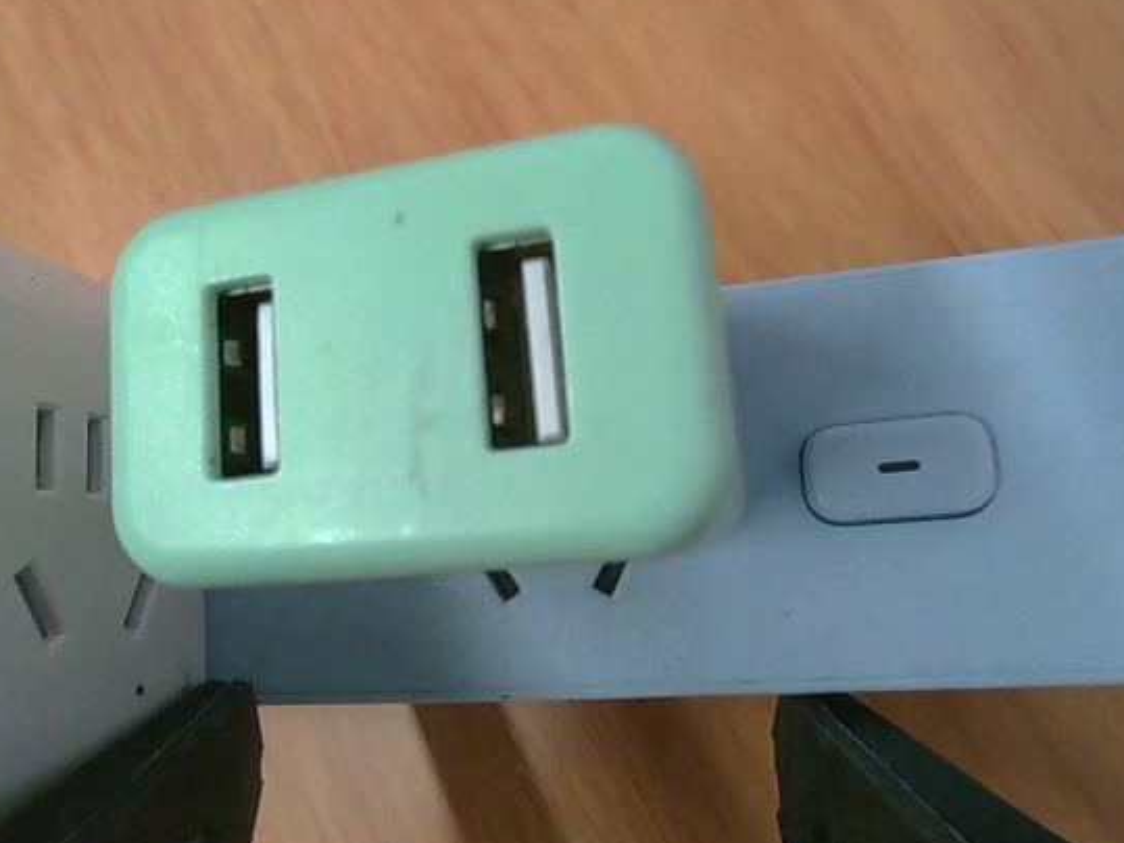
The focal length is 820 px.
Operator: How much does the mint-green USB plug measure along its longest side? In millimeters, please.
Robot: 41mm.
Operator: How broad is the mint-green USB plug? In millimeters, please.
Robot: 25mm.
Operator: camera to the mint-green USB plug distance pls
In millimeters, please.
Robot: 50mm.
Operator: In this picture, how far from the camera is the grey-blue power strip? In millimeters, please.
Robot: 77mm.
